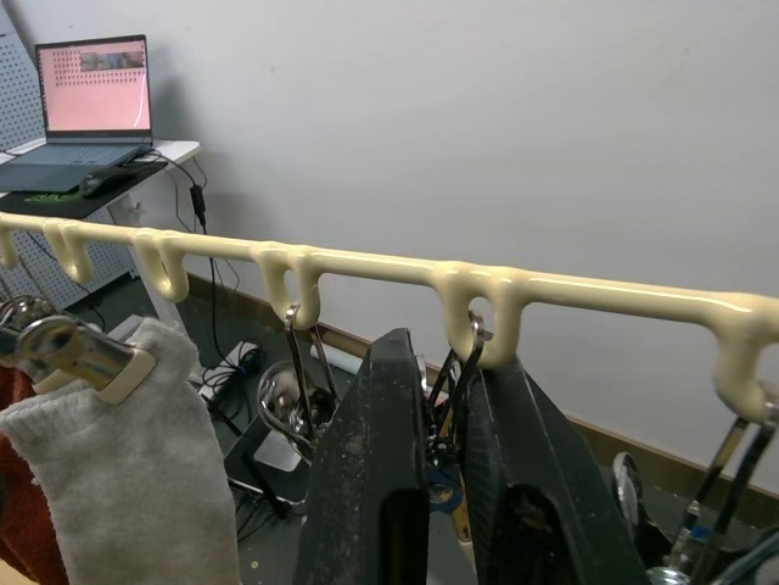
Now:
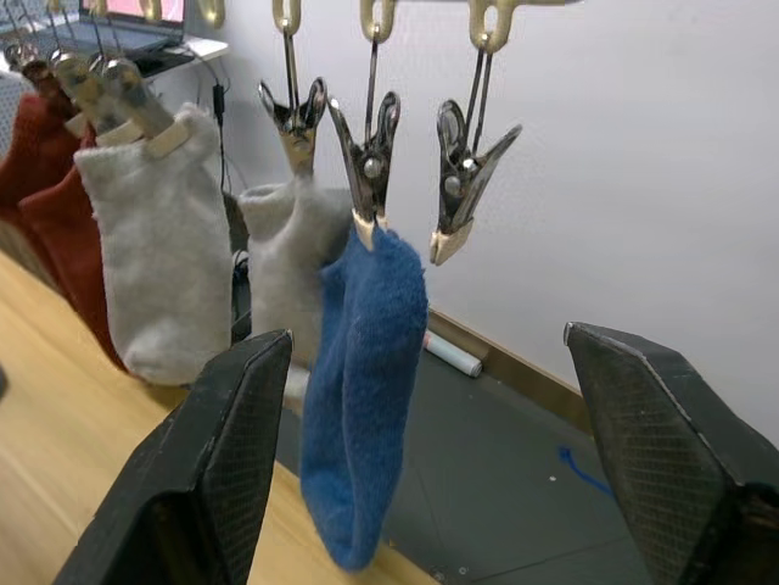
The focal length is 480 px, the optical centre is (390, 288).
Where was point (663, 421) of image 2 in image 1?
on the gripper
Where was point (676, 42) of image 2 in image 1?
[666, 73]
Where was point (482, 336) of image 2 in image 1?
hidden
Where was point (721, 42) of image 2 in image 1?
[714, 67]
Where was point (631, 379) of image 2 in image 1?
on the gripper
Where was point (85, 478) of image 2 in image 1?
out of view
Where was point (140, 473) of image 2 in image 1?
on the gripper
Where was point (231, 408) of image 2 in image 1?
on the gripper
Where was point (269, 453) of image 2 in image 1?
on the gripper
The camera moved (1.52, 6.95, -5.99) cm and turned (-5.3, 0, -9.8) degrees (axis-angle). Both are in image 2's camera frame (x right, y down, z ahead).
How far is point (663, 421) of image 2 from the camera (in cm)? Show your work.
Same point in image 1: it moves with the camera, so can't triangulate
Estimated depth ~ 7.0 cm
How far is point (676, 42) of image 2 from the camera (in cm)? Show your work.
Same point in image 1: (666, 73)
Lens distortion: small
Corrected for the turn = (666, 73) rotated by (5.3, 0, 9.8) degrees = (716, 71)
Shift in x = 716 - 676 = 40 px
Pixels from centre = 716 - 390 = 326 px
Depth = (focal length * move right - pixels from centre * move ahead) / shift = (480 * 1.52 - 326 * (-5.99)) / 40 = (729.6 - (-1952.74)) / 40 = 2682.34 / 40 = 67.1 cm
